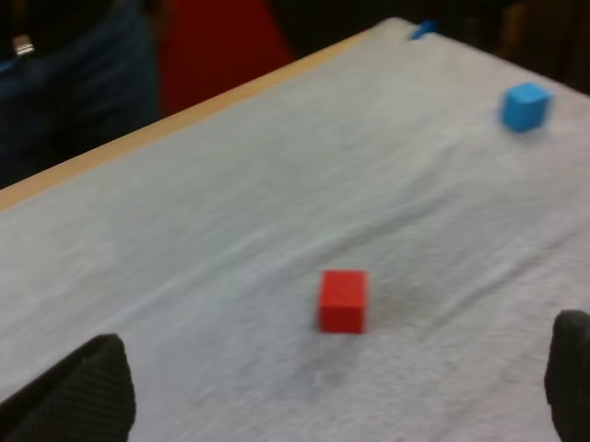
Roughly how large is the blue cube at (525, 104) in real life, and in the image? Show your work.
Physical span ≈ 5.8 cm
Edge pixels: (525, 83), (525, 132)
Apparent span = 132 - 83 = 49 px
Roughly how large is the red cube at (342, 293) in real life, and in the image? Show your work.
Physical span ≈ 5.4 cm
Edge pixels: (342, 270), (342, 332)
Apparent span = 332 - 270 = 62 px
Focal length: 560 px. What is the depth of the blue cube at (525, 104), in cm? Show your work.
Distance = focal length · physical span / apparent span = 560 · 5.8 / 49 = 66.3 cm
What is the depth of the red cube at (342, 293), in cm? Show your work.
Distance = focal length · physical span / apparent span = 560 · 5.4 / 62 = 48.8 cm
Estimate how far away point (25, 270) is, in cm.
58.0
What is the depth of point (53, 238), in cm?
61.1
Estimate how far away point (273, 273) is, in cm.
54.5
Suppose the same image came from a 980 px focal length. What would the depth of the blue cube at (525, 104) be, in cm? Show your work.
Distance = focal length · physical span / apparent span = 980 · 5.8 / 49 = 116.0 cm
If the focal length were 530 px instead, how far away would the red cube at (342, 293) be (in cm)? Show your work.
Distance = focal length · physical span / apparent span = 530 · 5.4 / 62 = 46.2 cm
